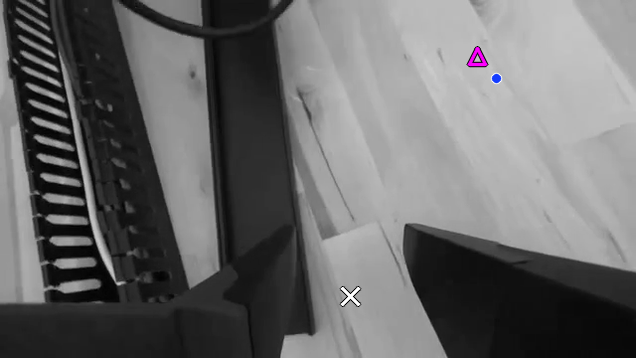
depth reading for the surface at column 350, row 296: 6.9 inches
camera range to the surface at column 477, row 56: 7.2 inches
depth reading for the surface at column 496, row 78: 7.0 inches
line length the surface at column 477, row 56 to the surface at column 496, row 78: 0.7 inches
